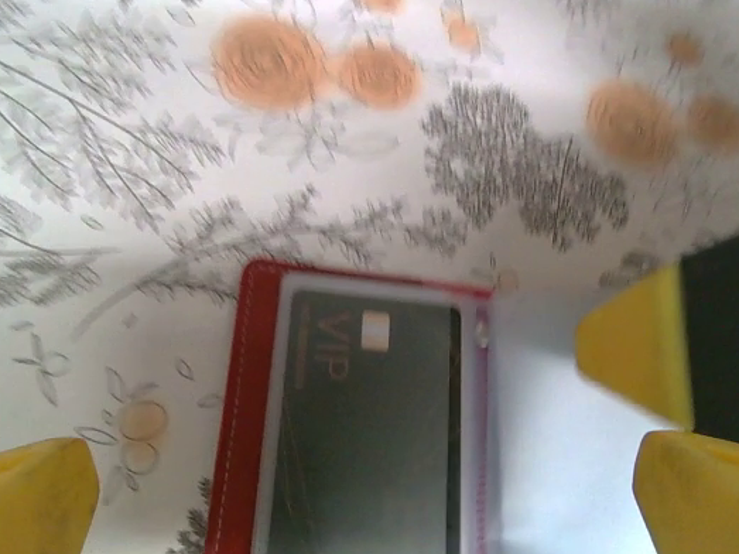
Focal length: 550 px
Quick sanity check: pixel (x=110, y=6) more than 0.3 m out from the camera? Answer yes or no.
no
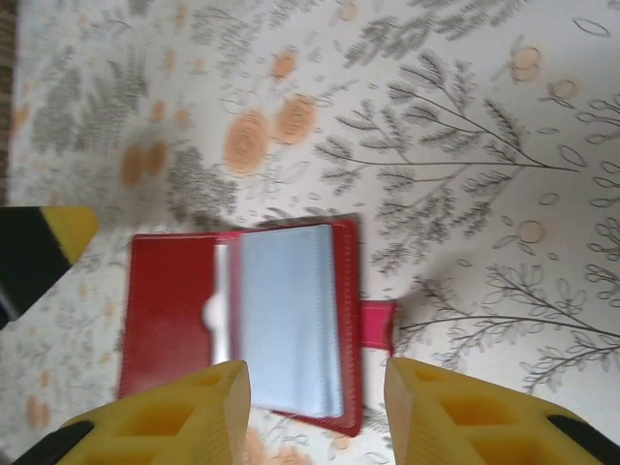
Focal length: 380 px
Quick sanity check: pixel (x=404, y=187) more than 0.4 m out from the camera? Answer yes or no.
no
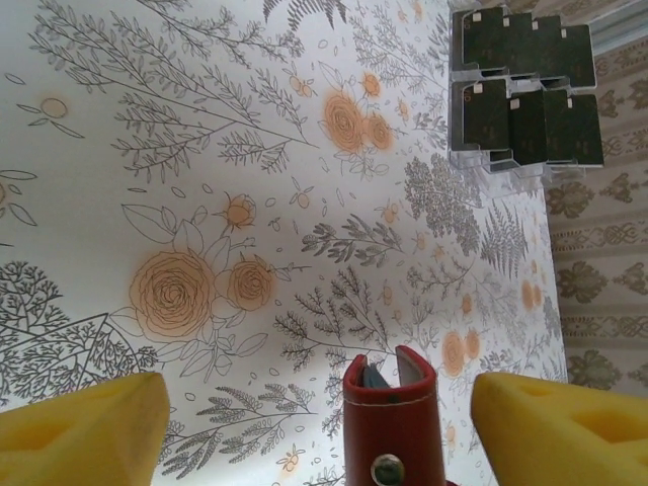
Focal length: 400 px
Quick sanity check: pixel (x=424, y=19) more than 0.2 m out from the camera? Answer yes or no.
yes
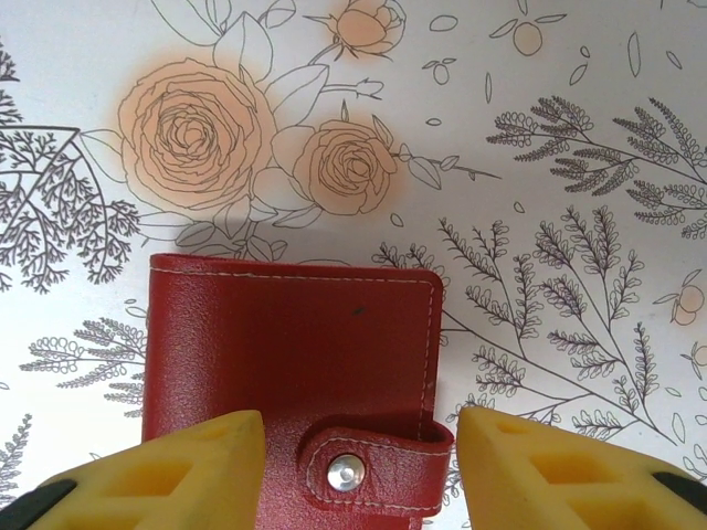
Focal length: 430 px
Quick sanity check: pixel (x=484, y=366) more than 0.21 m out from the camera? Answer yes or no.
no
